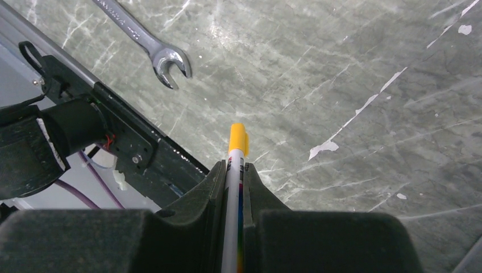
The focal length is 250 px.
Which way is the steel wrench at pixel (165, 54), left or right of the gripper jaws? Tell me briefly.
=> Should be left.
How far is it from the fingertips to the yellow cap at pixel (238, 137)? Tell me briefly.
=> 0.03m.
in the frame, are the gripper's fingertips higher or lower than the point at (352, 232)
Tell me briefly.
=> The gripper's fingertips are higher in the frame.
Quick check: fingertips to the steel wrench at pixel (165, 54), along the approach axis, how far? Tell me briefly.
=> 0.15m from the fingertips.
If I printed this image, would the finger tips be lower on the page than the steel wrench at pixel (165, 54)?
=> Yes.
